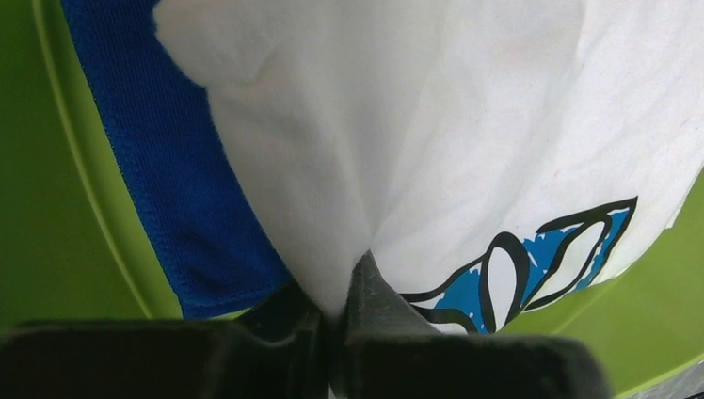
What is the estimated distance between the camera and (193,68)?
0.355 feet

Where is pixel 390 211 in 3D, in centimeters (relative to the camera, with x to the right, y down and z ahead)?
(1.5, 0.4, 15.5)

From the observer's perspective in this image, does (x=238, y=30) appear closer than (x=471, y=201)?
Yes

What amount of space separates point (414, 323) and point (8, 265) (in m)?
0.108

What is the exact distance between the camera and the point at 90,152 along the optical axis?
14.5cm

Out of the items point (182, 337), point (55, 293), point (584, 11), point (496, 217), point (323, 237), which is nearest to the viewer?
point (182, 337)

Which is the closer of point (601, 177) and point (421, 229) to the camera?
point (421, 229)

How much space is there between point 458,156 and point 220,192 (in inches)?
3.76

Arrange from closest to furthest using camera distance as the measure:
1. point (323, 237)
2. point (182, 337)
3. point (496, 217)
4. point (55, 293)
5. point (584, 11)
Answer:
point (182, 337)
point (323, 237)
point (55, 293)
point (584, 11)
point (496, 217)

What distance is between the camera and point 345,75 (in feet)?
0.409

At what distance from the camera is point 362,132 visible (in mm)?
132

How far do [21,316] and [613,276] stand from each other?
0.311 m

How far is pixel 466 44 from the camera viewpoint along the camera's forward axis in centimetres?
14.2

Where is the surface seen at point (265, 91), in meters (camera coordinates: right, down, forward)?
(-0.022, -0.028, 0.107)

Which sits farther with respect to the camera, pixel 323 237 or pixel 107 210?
pixel 107 210

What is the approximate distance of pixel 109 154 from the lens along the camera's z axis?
5.83 inches

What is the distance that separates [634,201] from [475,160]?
129 millimetres

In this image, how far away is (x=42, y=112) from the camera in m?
0.125

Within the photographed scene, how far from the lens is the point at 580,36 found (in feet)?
0.517

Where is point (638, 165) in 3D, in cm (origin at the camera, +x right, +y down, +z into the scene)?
(15.1, -1.8, 20.8)

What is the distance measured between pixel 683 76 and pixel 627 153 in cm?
4.1

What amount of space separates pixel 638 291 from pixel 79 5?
33.5cm

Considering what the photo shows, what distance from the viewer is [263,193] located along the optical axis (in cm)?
10.6
